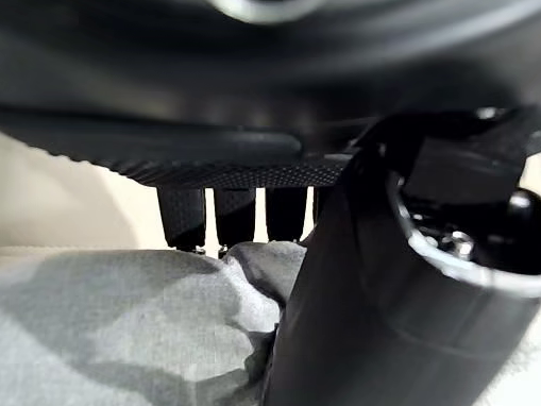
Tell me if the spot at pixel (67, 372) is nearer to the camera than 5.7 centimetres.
nope
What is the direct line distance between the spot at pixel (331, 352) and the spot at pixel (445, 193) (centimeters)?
roughly 4.4 centimetres
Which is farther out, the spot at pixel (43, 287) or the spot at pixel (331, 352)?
the spot at pixel (43, 287)
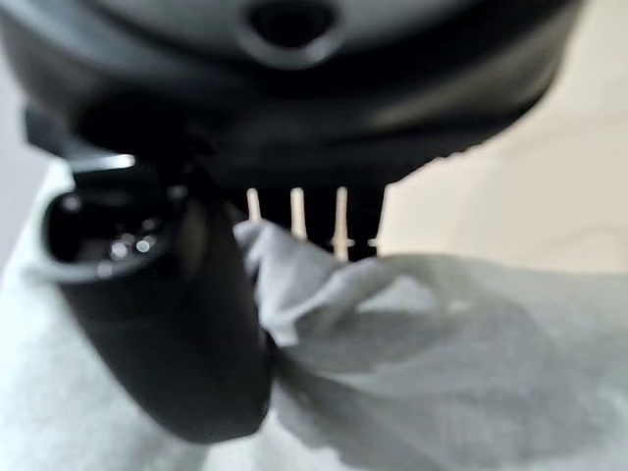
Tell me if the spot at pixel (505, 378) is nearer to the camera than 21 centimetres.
yep
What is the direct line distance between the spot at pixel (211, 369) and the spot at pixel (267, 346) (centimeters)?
roughly 3.5 centimetres
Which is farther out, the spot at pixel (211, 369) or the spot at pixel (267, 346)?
the spot at pixel (267, 346)
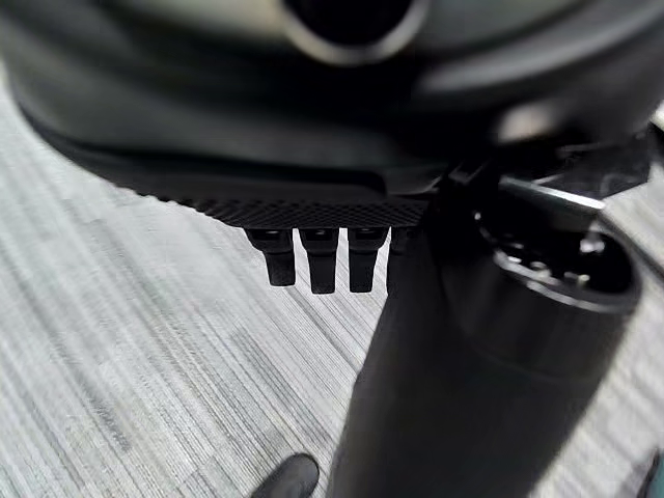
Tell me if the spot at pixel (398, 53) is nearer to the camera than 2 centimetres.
nope
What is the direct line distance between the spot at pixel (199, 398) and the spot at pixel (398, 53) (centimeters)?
roughly 64.5 centimetres
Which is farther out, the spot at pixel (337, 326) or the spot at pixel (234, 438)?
the spot at pixel (337, 326)
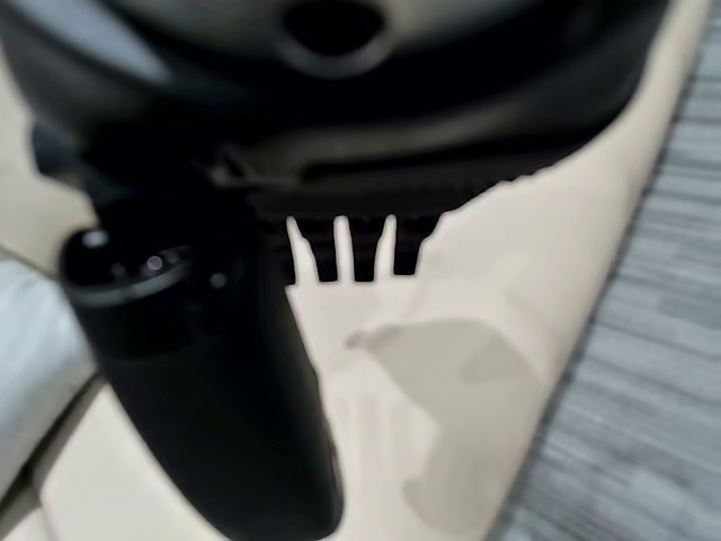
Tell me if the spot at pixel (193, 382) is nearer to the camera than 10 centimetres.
yep
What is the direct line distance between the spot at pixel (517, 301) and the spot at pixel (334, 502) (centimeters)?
roughly 21.0 centimetres
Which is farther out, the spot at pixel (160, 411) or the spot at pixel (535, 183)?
the spot at pixel (535, 183)
